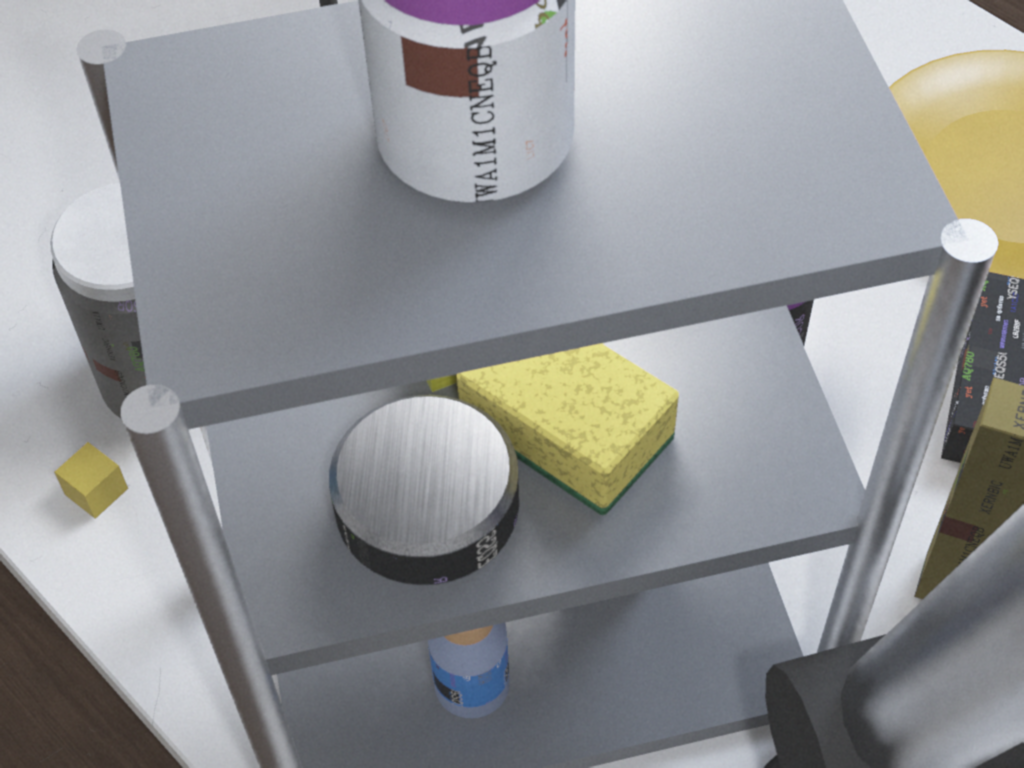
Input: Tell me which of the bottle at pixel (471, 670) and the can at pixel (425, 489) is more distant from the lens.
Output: The bottle.
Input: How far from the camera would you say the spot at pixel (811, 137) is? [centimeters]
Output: 61.1 cm.
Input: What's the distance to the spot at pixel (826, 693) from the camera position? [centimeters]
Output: 70.6 cm.
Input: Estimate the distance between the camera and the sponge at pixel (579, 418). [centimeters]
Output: 73.3 cm.
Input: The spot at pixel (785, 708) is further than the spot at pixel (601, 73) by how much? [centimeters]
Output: 10.3 cm.
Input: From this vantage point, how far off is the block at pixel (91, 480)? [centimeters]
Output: 98.7 cm.
